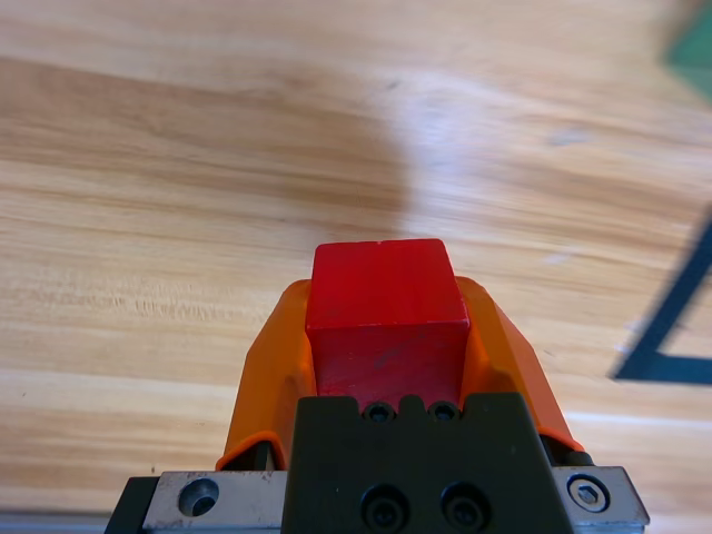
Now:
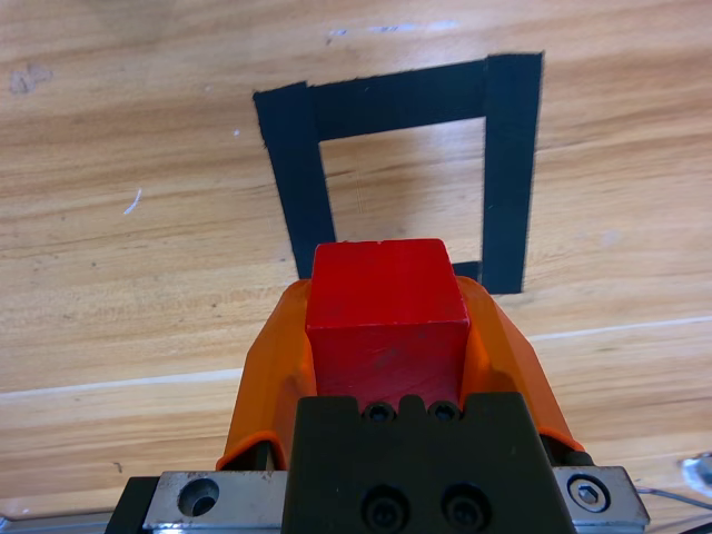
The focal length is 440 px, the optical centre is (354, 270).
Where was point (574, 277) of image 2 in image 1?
out of view
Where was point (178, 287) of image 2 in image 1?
[533, 331]
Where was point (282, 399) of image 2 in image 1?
on the gripper
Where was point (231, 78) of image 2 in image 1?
[711, 187]
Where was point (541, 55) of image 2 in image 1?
out of view
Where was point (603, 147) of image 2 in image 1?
out of view
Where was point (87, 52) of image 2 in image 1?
[629, 134]
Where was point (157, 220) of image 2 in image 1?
[565, 274]
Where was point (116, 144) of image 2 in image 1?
[588, 206]
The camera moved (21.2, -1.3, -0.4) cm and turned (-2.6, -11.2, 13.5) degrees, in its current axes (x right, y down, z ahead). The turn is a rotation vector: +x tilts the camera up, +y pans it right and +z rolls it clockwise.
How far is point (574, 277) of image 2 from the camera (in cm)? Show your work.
Match in image 1: out of view, so can't triangulate
Depth ≈ 19.9 cm
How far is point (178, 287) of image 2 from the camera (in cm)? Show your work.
Match in image 1: (533, 331)
Lens distortion: small
Corrected for the turn = (533, 331) rotated by (2.6, 11.2, -13.5) degrees = (650, 258)
Disparity in x = 650 - 178 = 472 px
Pixels from centre = 650 - 354 = 296 px
Depth = (focal length * move right - pixels from centre * move ahead) / disparity = (440 * 21.2 - 296 * (-0.4)) / 472 = (9328 - (-118.4)) / 472 = 9446.4 / 472 = 20.0 cm
